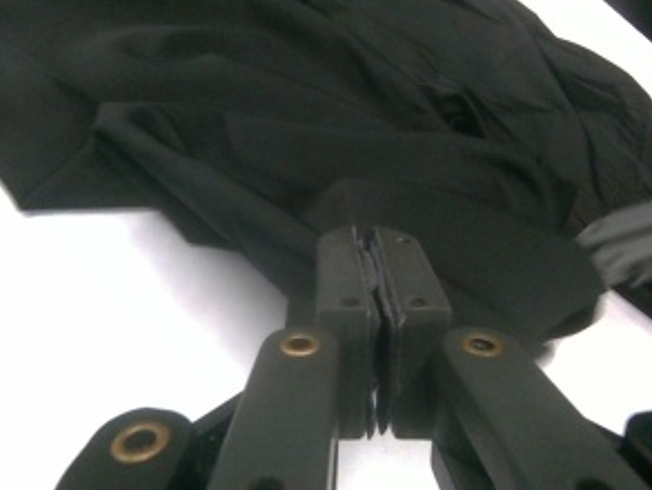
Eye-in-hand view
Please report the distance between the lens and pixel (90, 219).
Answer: In camera coordinates, pixel (90, 219) has a depth of 15.8 centimeters.
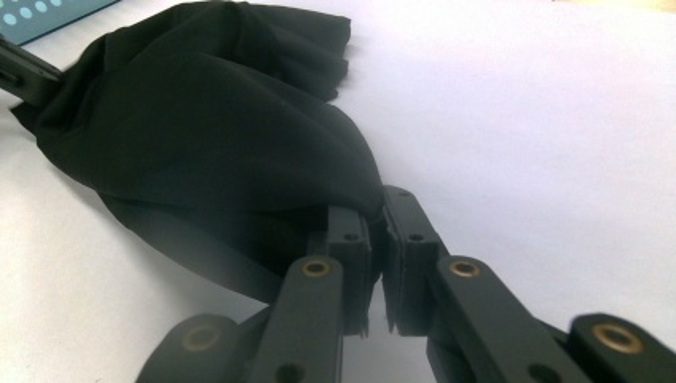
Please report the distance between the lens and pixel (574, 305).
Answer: In camera coordinates, pixel (574, 305) has a depth of 13.4 centimeters.
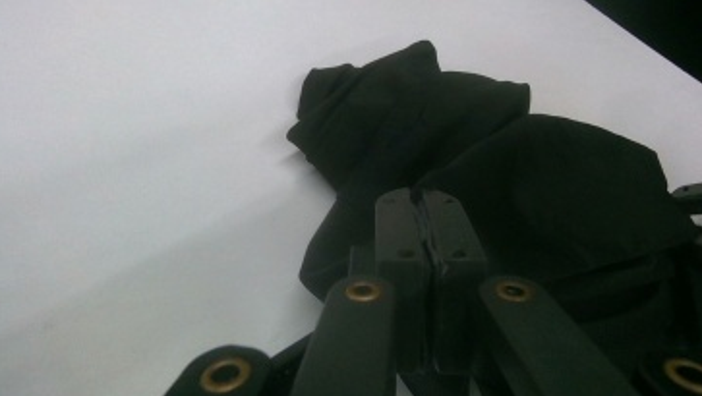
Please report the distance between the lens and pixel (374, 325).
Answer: In camera coordinates, pixel (374, 325) has a depth of 6.4 centimeters.
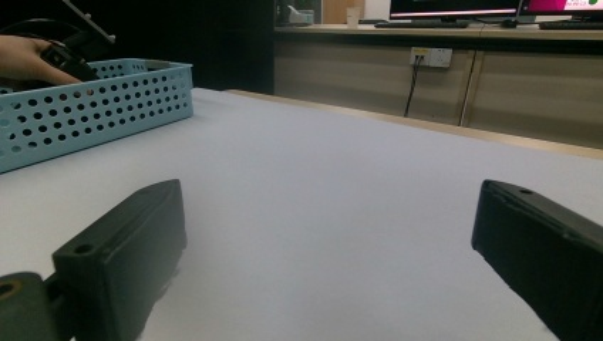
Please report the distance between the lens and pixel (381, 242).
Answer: In camera coordinates, pixel (381, 242) has a depth of 23.4 centimeters.
